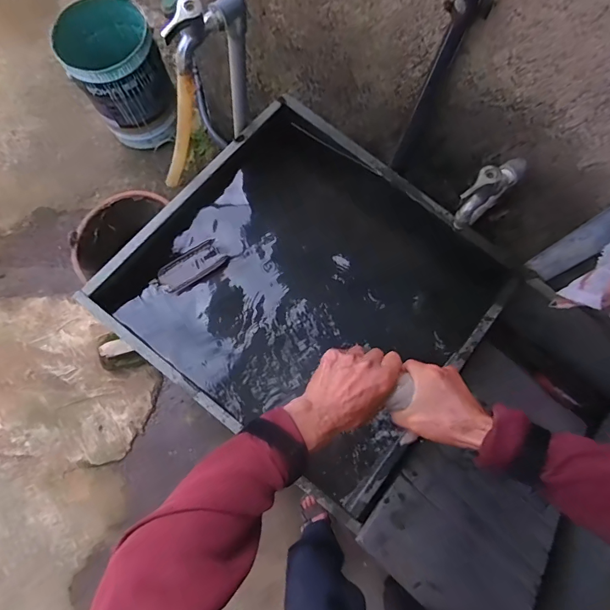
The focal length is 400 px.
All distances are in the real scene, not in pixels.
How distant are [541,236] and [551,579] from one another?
0.600 metres

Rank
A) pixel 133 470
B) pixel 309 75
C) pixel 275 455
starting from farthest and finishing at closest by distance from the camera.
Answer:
pixel 133 470
pixel 309 75
pixel 275 455

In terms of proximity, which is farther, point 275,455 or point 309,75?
point 309,75

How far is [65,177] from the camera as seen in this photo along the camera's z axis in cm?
151.0

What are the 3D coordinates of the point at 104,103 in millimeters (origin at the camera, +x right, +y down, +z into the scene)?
(-642, -636, 1339)

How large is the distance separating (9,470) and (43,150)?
1132mm

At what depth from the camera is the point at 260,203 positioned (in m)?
0.862

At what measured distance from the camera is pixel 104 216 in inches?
49.81

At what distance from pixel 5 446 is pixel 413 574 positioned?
1316mm

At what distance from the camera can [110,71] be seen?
50.12 inches

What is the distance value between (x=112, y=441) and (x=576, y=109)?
1382mm

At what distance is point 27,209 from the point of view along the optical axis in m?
1.474

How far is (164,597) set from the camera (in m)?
0.227

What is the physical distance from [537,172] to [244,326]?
51.8cm

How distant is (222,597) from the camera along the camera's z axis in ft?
0.842

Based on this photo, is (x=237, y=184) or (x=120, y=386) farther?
(x=120, y=386)

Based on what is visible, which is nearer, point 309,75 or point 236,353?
point 236,353

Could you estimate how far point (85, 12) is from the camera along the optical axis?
1.304 metres

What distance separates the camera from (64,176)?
151.2 cm

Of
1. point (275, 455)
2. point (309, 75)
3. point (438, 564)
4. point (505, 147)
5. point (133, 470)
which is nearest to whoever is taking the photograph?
point (275, 455)

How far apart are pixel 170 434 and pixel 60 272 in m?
0.688

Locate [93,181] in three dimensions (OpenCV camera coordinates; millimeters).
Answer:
(-776, -443, 1511)

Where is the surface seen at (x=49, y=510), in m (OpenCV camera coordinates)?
(-0.792, 0.641, 1.189)
